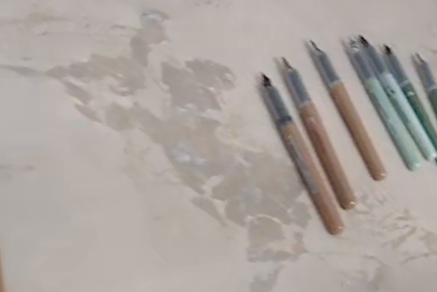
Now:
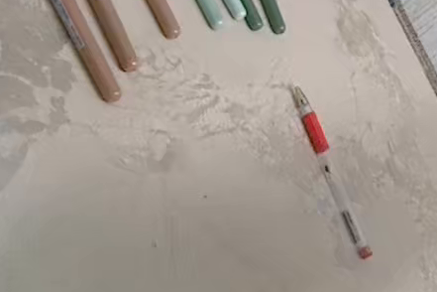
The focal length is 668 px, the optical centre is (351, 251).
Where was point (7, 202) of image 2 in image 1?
out of view
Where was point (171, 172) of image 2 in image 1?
out of view
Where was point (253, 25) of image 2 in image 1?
out of view
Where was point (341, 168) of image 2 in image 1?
out of view
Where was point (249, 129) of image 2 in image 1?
out of view
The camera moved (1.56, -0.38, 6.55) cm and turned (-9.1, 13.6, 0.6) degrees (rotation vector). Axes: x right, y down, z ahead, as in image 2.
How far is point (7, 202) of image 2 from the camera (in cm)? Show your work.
Match in image 1: out of view, so can't triangulate
Depth by eye ≈ 30.7 cm
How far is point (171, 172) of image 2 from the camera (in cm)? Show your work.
Match in image 1: out of view, so can't triangulate
Depth by eye ≈ 39.2 cm
